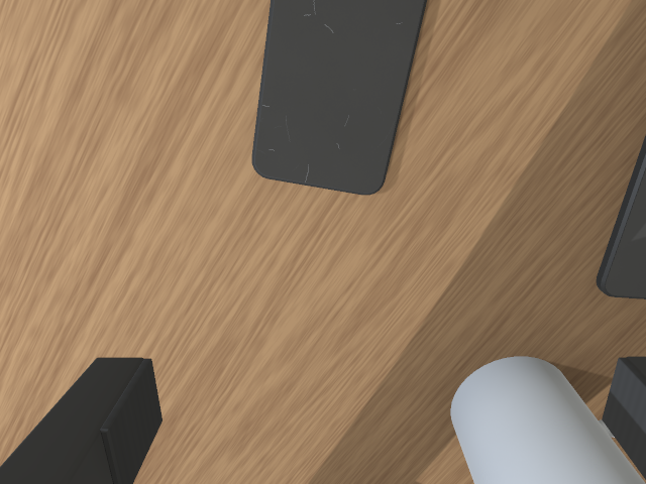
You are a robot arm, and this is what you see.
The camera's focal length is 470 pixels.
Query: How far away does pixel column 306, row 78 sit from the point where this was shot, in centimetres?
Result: 22.6
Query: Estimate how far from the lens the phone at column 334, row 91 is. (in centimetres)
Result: 22.8
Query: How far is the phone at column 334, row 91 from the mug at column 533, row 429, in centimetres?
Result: 20.6
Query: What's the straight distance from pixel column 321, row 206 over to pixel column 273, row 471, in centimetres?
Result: 20.3
